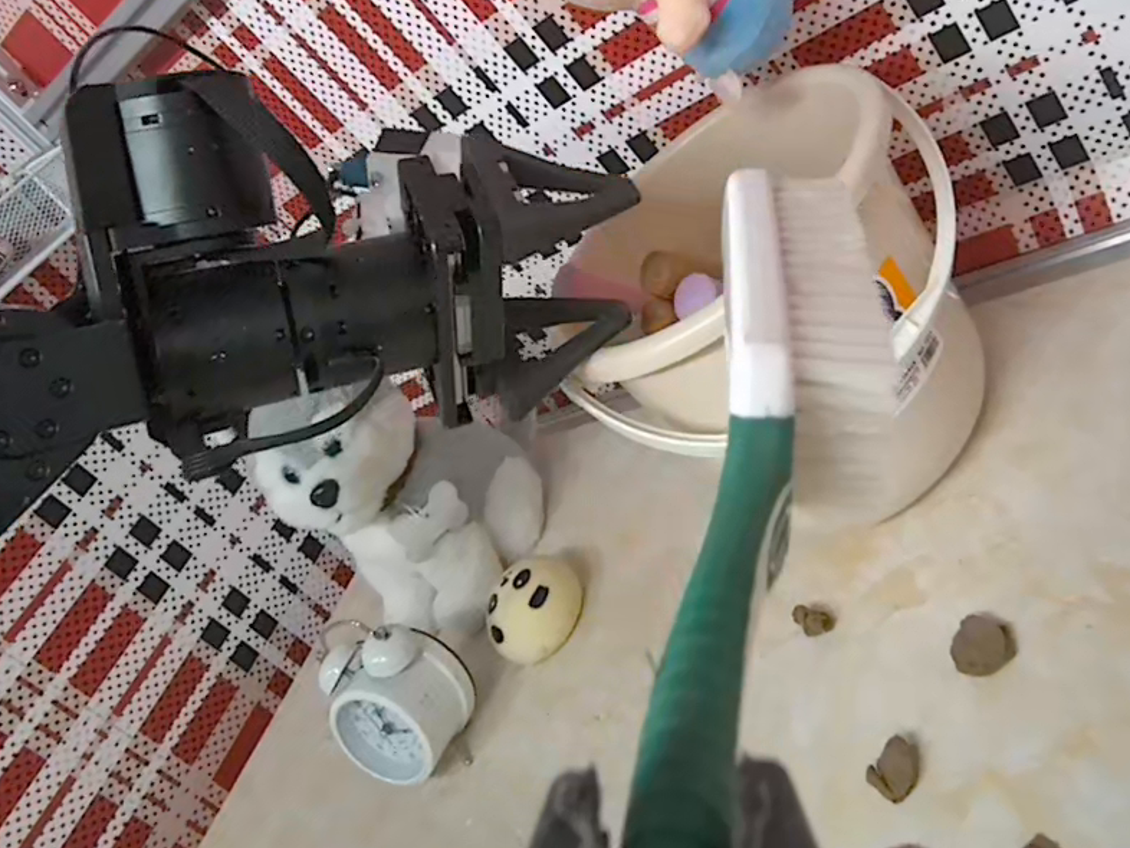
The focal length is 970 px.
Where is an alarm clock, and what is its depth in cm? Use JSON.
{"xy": [397, 686], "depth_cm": 59.7}
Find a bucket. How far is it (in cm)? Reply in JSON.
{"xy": [810, 128], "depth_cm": 55.2}
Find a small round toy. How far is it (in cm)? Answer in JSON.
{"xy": [541, 590], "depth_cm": 64.4}
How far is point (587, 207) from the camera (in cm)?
42.1
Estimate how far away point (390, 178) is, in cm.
46.7
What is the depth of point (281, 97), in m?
0.771
